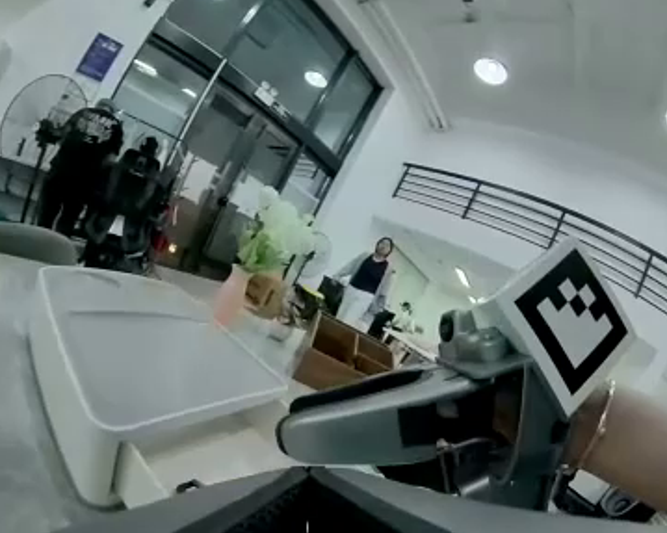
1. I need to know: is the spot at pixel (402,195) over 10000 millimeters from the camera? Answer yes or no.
no
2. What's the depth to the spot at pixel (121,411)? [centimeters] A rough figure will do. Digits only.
13
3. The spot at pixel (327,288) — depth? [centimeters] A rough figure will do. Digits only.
479
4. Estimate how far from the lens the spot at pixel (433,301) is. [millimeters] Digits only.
5950
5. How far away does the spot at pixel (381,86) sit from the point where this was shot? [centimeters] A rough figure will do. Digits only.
504
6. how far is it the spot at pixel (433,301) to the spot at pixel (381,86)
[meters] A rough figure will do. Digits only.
4.39
